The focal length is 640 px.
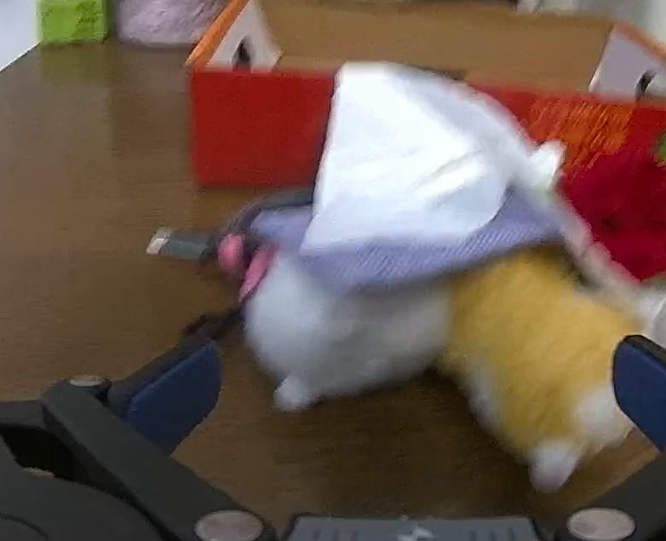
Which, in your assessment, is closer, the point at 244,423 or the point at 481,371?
the point at 481,371

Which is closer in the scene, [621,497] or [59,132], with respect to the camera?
[621,497]

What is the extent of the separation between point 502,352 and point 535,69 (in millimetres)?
398

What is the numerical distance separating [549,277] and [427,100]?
0.098 meters

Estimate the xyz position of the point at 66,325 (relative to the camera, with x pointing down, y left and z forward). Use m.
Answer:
(0.025, 0.110, 0.245)

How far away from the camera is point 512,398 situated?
6.99 inches

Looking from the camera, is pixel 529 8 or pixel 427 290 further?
pixel 529 8

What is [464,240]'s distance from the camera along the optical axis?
18.3cm

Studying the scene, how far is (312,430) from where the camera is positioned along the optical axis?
0.210m

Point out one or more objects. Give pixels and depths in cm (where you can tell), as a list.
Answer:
- open red cardboard box [252,125]: 31.0 cm
- tissue pack [414,160]

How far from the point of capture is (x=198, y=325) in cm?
25.0

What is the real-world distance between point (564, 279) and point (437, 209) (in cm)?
4.6

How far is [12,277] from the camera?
26.8 centimetres

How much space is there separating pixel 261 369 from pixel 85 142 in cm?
23.2

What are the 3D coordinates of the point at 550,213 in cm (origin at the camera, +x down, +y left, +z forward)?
(-1.7, -6.7, 18.8)

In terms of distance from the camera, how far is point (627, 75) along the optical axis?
18.02 inches

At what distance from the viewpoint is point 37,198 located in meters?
0.325

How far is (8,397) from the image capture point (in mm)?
210
